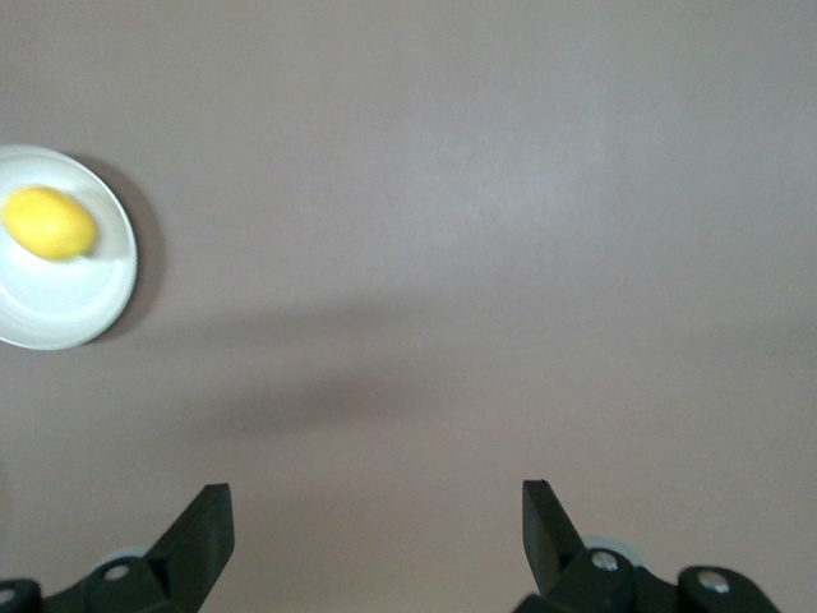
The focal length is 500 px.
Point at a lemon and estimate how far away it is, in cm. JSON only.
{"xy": [50, 221], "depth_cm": 44.9}
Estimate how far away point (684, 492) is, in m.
0.542
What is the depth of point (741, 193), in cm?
50.0
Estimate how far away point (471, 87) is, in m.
0.488
